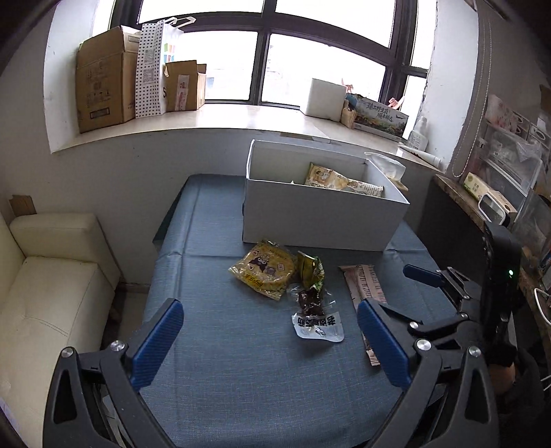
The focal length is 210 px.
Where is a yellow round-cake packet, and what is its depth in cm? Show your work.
Position in the image: (263, 272)
Edges: (246, 254), (290, 283)
Apparent size = sqrt((290 - 246)^2 + (283 - 254)^2) = 53 px
True size ≈ 7.7 cm
Distance from the camera = focal length * true size / apparent size = 210 * 7.7 / 53 = 30.5 cm
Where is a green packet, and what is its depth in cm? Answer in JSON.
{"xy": [310, 271], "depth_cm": 27.8}
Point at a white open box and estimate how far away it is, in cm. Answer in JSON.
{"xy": [320, 221], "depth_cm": 33.1}
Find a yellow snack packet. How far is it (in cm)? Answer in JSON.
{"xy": [339, 181], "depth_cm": 42.1}
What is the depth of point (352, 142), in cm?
53.7
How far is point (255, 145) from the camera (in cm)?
43.7
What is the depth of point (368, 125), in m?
0.759
